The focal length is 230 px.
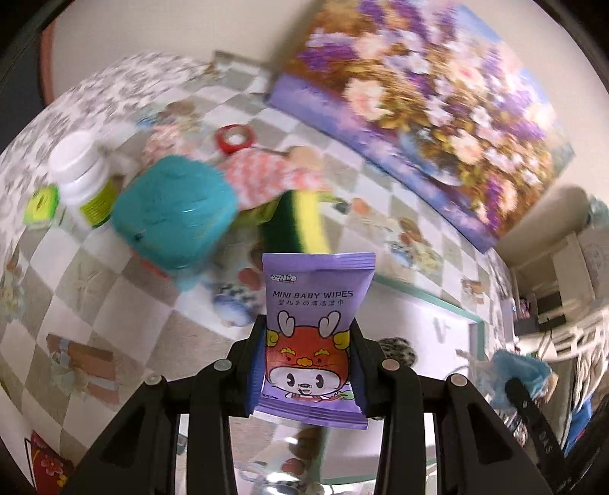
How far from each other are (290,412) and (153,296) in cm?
16.5

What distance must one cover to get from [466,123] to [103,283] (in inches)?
22.38

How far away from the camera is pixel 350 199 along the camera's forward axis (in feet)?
1.073

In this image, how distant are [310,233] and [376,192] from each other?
0.223m

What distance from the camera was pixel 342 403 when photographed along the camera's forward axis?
0.317 feet

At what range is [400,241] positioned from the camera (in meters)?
0.335

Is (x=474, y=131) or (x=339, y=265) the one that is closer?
(x=339, y=265)

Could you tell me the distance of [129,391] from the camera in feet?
0.462

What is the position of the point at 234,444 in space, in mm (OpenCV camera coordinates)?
(-63, 168, 159)

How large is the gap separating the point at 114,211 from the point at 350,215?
27.8 cm

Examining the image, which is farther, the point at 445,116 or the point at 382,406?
the point at 445,116

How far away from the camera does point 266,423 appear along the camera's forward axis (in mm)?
178

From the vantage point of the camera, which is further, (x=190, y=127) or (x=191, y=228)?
(x=190, y=127)

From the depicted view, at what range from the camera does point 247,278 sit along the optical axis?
0.750ft

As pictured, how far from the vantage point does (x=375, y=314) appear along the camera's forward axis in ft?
0.867

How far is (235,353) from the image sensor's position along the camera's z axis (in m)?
0.084

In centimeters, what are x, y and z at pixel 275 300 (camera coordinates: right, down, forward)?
(-1.2, 1.6, 9.6)
